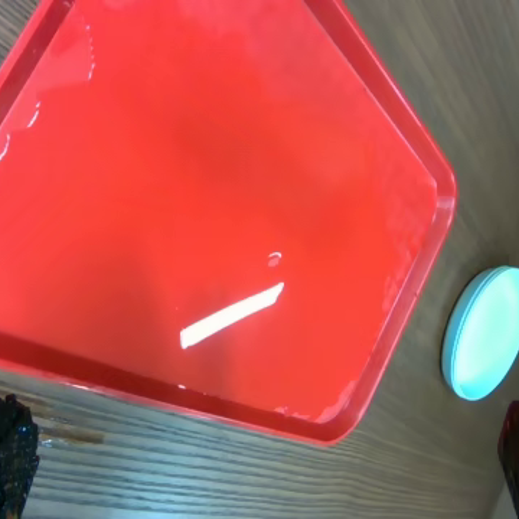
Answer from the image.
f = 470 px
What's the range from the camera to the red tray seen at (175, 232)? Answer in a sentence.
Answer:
The range from the camera to the red tray seen at (175, 232) is 11.7 in.
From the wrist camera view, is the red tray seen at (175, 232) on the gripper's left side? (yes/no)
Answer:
Yes.
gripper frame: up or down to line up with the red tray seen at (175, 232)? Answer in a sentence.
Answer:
In the gripper's own frame, the vertical direction toward the red tray seen at (175, 232) is down.
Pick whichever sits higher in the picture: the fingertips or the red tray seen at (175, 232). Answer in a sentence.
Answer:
In the picture, the red tray seen at (175, 232) appears higher than the fingertips.
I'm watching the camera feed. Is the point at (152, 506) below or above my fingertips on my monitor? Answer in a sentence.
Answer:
The point at (152, 506) appears below the fingertips in the picture.
